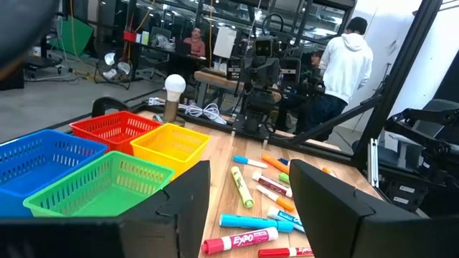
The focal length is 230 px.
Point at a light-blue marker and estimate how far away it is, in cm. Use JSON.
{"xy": [230, 219], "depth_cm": 35.7}
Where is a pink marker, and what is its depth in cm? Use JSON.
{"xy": [217, 244], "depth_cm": 30.6}
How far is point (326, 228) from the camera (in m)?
0.075
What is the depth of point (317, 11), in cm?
412.6
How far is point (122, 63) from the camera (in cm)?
427.2
